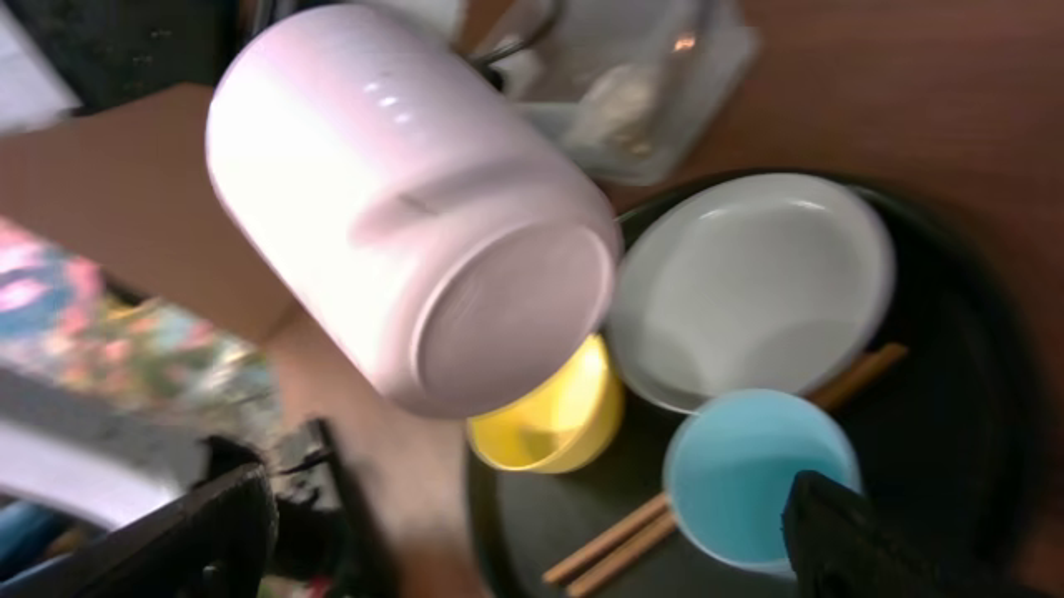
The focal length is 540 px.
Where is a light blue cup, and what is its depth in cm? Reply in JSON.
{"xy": [758, 434], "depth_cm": 26.0}
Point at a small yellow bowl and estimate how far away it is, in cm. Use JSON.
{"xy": [549, 432], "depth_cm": 42.3}
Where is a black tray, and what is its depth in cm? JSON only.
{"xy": [940, 424], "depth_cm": 26.4}
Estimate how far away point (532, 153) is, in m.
0.115
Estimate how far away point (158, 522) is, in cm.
7.0
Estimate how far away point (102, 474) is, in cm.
34.3
